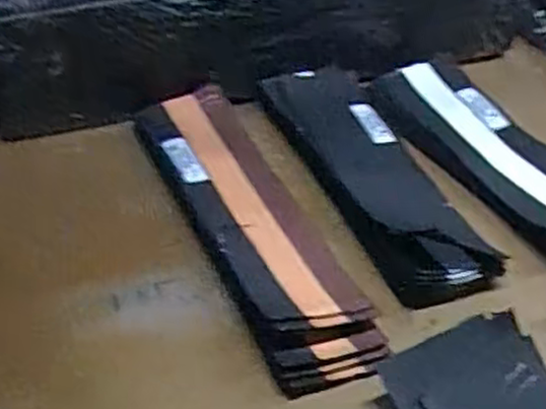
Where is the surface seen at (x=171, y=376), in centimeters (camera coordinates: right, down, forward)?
(-6.4, 10.9, 49.0)

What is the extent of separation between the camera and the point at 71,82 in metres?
0.689

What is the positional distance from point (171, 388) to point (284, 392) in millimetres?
71

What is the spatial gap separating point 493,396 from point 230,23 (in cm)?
41.9

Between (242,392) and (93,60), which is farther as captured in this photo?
(93,60)

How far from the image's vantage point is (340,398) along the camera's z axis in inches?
18.76

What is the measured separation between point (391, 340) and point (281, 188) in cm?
20.2

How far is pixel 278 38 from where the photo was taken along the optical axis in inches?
28.39

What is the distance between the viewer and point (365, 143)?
681 millimetres

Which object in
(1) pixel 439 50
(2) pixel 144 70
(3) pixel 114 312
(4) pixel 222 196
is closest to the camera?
(3) pixel 114 312

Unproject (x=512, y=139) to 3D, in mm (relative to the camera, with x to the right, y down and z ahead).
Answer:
(214, -59, 670)

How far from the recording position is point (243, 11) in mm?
705

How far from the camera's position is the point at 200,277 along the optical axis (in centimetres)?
57.0

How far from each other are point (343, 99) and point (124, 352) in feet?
1.150

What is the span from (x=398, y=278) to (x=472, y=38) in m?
0.329

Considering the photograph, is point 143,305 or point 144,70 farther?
point 144,70

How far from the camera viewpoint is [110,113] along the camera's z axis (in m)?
0.694

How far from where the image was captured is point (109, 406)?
481 mm

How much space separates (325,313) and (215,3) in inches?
12.81

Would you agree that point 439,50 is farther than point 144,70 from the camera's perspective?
Yes

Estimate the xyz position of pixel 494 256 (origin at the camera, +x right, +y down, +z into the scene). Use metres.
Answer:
(0.162, 0.038, 0.543)

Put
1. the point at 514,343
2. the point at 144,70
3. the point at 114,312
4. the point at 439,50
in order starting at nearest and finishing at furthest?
the point at 514,343 < the point at 114,312 < the point at 144,70 < the point at 439,50

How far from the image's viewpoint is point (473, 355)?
0.455m
